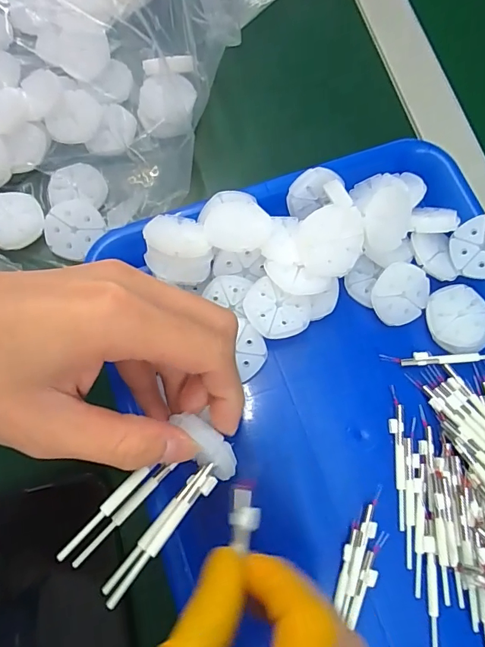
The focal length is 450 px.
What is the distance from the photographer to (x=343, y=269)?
0.253 meters

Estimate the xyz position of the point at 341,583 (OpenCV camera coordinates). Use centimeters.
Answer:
(5.3, 13.9, 24.0)

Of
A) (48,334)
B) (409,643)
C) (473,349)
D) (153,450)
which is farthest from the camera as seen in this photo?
(473,349)

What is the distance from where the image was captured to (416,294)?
277mm

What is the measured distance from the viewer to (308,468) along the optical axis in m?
0.262

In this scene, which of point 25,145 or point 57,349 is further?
point 25,145

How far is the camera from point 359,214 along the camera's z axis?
0.256 meters

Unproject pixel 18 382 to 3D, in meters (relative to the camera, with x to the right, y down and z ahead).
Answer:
(-0.083, 0.022, 0.167)

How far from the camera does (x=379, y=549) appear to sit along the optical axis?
24.6 centimetres

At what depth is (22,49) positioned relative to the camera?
336 mm

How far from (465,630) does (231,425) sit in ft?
0.578

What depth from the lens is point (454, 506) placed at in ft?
0.804

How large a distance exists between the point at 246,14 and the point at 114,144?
5.76 inches

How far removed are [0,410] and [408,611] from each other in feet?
0.750

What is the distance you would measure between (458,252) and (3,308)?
0.829 feet

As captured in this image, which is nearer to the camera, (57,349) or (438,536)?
(57,349)

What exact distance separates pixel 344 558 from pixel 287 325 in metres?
0.131

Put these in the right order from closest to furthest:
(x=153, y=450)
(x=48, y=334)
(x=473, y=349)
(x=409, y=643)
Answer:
(x=48, y=334) → (x=153, y=450) → (x=409, y=643) → (x=473, y=349)

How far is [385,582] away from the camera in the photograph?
0.243m

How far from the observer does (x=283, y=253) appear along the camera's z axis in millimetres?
254

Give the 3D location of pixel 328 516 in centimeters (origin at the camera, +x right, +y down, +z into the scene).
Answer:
(4.9, 10.8, 25.2)

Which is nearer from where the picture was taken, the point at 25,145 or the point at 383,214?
the point at 383,214

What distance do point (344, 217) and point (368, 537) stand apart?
17.8 cm
